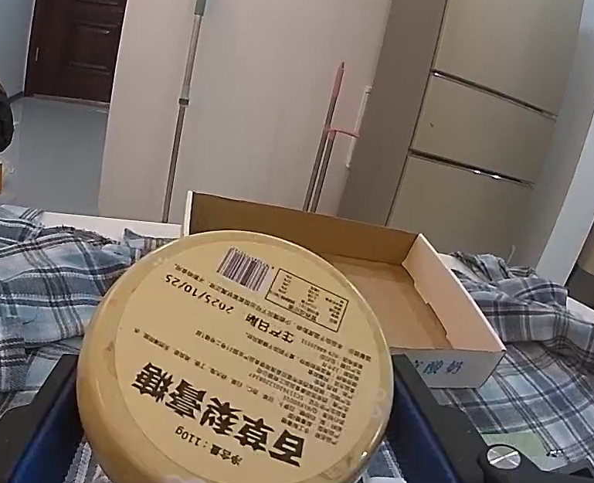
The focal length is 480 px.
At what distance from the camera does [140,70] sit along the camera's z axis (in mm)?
1545

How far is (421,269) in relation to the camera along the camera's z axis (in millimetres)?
463

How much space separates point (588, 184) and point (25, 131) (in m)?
3.280

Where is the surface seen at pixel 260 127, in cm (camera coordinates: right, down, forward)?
(-13.0, -42.0, 172.1)

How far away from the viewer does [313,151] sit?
1.798 m

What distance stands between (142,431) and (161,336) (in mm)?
20

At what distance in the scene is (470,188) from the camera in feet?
4.779

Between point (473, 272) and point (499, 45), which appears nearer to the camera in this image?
point (473, 272)

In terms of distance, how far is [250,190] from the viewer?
5.953 ft

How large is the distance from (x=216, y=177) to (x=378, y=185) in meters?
0.610

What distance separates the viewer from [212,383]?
0.285 ft

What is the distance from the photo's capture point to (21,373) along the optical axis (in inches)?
8.82

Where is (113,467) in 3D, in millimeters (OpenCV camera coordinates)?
(-34, 43, 78)

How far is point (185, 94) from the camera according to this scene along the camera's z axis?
1.592 metres

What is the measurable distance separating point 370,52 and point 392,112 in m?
0.314

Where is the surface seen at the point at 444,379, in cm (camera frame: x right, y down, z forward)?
(11.1, 10.0, 33.0)

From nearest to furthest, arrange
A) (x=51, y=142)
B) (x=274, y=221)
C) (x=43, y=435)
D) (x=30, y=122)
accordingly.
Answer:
(x=43, y=435), (x=274, y=221), (x=51, y=142), (x=30, y=122)

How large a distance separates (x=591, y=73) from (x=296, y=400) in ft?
6.399

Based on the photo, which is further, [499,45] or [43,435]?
[499,45]

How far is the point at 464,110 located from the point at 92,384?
1.435 metres

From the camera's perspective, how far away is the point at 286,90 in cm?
167.9

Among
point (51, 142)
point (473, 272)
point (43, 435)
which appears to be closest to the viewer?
point (43, 435)

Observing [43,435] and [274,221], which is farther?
[274,221]
